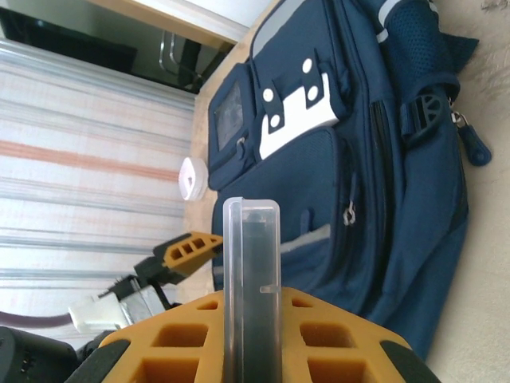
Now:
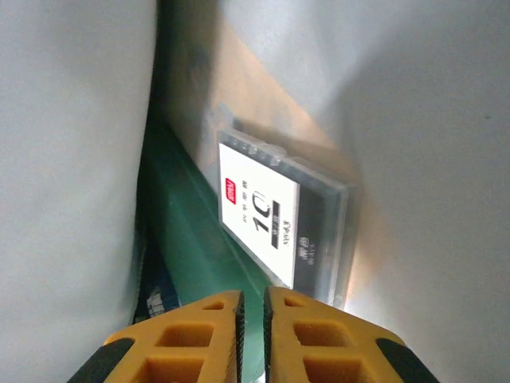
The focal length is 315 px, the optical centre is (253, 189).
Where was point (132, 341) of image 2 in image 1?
on the gripper
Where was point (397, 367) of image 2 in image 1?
on the gripper
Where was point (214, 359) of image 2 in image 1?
on the gripper
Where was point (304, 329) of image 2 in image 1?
on the gripper
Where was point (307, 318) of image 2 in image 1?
on the gripper
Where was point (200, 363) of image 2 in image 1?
on the gripper
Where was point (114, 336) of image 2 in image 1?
on the gripper
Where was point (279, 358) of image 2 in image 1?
on the gripper
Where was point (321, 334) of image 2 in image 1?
on the gripper
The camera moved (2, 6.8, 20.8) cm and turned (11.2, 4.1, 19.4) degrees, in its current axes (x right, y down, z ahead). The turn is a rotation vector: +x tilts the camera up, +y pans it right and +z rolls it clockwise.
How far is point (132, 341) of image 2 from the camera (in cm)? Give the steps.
Match in image 1: it moves with the camera, so can't triangulate
Depth ≈ 6.3 cm
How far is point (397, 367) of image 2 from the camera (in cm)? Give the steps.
Match in image 1: it moves with the camera, so can't triangulate
Depth ≈ 5.5 cm
